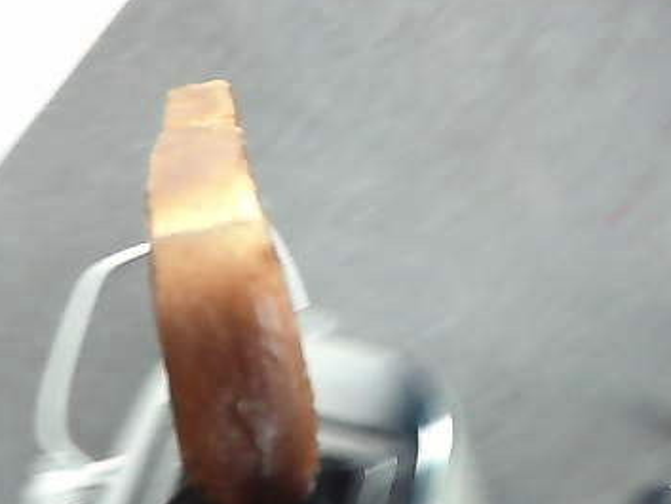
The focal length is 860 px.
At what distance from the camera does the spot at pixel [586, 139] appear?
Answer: About 65.9 centimeters
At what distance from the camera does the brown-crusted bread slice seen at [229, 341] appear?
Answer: About 10.2 centimeters
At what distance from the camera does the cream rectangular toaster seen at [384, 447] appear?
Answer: About 37.9 centimeters
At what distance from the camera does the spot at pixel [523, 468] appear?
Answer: About 53.9 centimeters
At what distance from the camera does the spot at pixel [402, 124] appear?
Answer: About 70.8 centimeters
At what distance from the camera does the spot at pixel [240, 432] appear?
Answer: About 10.3 centimeters
